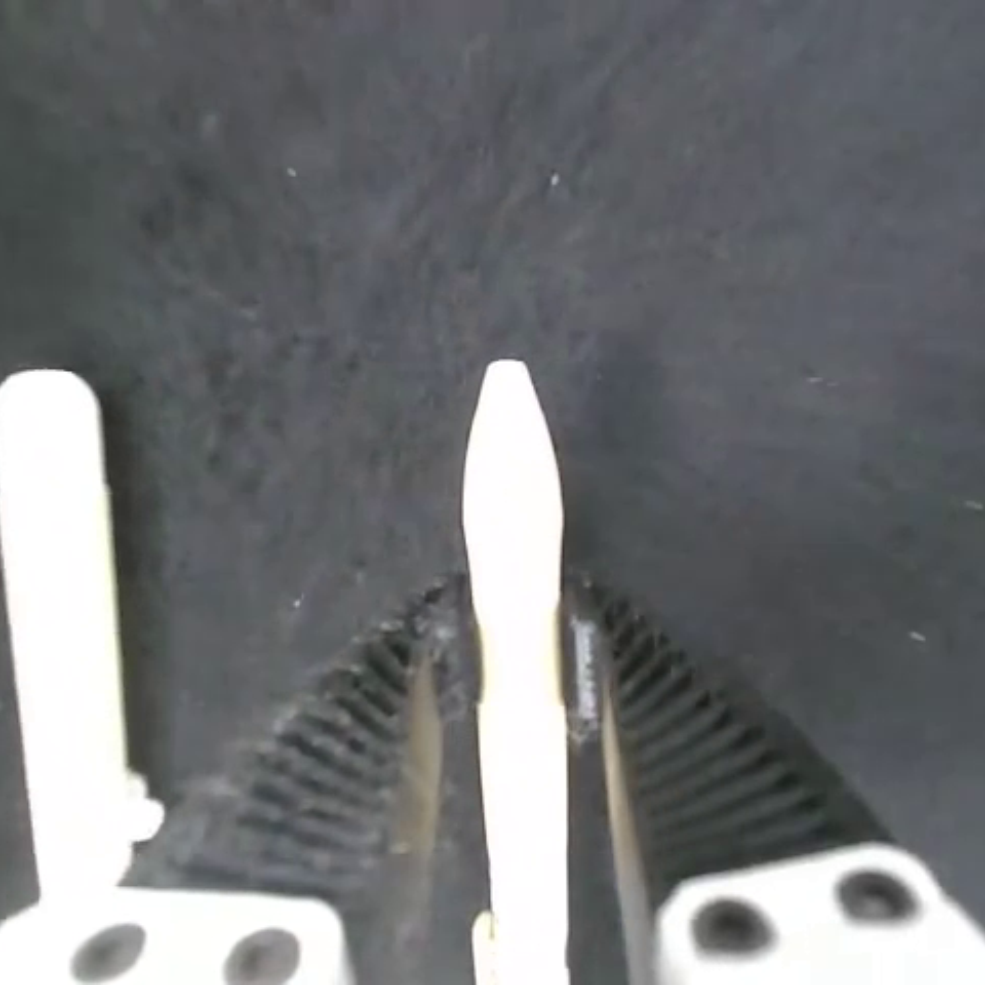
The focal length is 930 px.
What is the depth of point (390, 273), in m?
0.121
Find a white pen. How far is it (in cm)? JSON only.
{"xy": [518, 495], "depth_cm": 12.5}
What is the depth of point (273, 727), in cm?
9.9
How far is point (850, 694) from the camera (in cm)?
14.2
